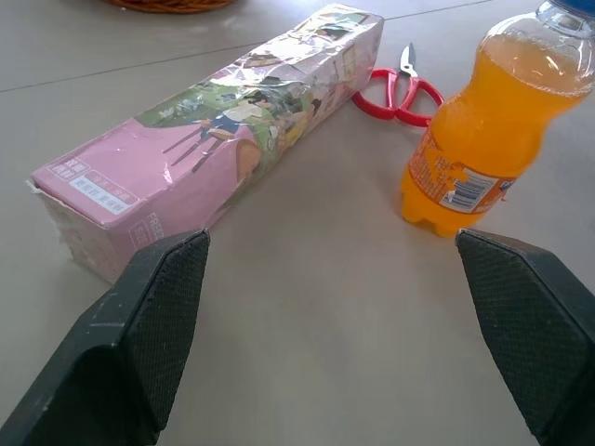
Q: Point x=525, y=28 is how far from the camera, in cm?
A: Roughly 15.1 centimetres from the viewpoint.
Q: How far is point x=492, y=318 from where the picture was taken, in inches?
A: That's 3.3 inches.
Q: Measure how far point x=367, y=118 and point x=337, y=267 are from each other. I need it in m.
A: Approximately 0.148 metres.
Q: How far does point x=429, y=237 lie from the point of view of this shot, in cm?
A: 23.7 centimetres, roughly.
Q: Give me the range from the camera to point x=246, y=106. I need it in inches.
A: That's 7.5 inches.
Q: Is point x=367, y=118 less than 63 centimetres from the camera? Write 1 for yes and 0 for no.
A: 1
